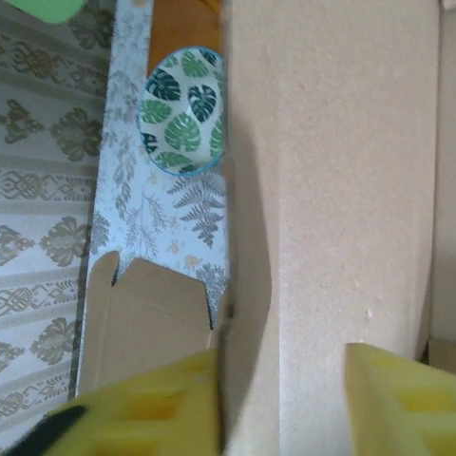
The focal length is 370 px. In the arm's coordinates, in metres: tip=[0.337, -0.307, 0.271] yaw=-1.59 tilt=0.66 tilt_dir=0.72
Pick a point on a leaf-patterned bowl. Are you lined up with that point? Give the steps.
Leaf-patterned bowl: at (180, 118)
Going straight down, the gripper lands at: (393, 292)
Gap right in the picture ≈ -0.243 m
Gap up in the picture ≈ 0.162 m
Picture right, in the arm's axes = (cos(yaw), sin(yaw)) = (cos(-1.59), sin(-1.59)) = (-0.019, -1.000)
Picture up, in the arm's axes = (-sin(yaw), cos(yaw)) = (1.000, -0.019)
Move = gap right × picture right + gap up × picture up = -0.243 × (-0.019, -1.000) + 0.162 × (1.000, -0.019) = (0.167, 0.240) m
New position = tip + move = (0.337, -0.307) + (0.167, 0.240) = (0.504, -0.067) m
Distance to move = √(0.167² + 0.240²) = 0.292 m
Lined up (within 0.02 m)? 0.292 ≥ 0.02, so no
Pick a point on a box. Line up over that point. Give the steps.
Box: at (395, 247)
Going straight down, the gripper lands at: (393, 292)
Gap right in the picture ≈ 0.001 m
Gap up in the picture ≈ 0.025 m
Picture right, in the arm's axes = (cos(yaw), sin(yaw)) = (cos(-1.59), sin(-1.59)) = (-0.019, -1.000)
Picture up, in the arm's axes = (-sin(yaw), cos(yaw)) = (1.000, -0.019)
Move = gap right × picture right + gap up × picture up = 0.001 × (-0.019, -1.000) + 0.025 × (1.000, -0.019) = (0.025, -0.001) m
New position = tip + move = (0.337, -0.307) + (0.025, -0.001) = (0.362, -0.308) m
Distance to move = √(0.025² + (-0.001)²) = 0.025 m
Already lined up (within 0.02 m)? 0.025 ≥ 0.02, so no
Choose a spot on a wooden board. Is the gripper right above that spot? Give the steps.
Wooden board: at (181, 23)
Going straight down, the gripper lands at: (393, 292)
Gap right in the picture ≈ -0.235 m
Gap up in the picture ≈ 0.265 m
Picture right, in the arm's axes = (cos(yaw), sin(yaw)) = (cos(-1.59), sin(-1.59)) = (-0.019, -1.000)
Picture up, in the arm's axes = (-sin(yaw), cos(yaw)) = (1.000, -0.019)
Move = gap right × picture right + gap up × picture up = -0.235 × (-0.019, -1.000) + 0.265 × (1.000, -0.019) = (0.269, 0.230) m
New position = tip + move = (0.337, -0.307) + (0.269, 0.230) = (0.606, -0.077) m
Distance to move = √(0.269² + 0.230²) = 0.354 m
Lined up (within 0.02 m)? 0.354 ≥ 0.02, so no
